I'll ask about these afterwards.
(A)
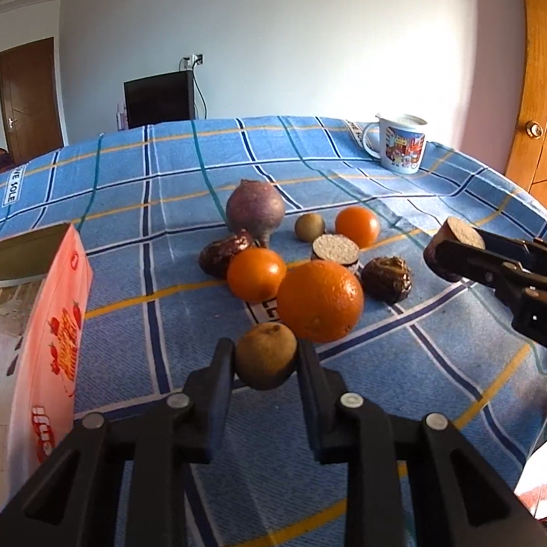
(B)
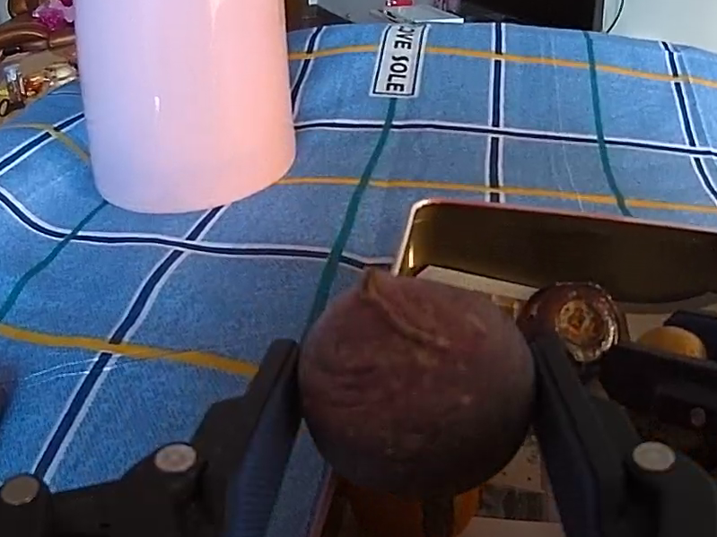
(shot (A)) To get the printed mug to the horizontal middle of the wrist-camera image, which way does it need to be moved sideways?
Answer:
left
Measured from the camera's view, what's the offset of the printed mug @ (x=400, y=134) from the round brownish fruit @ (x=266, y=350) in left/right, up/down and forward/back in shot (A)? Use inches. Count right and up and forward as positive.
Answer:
[+8.7, +10.2, +11.0]
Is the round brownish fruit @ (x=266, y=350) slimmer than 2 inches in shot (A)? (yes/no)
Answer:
Yes
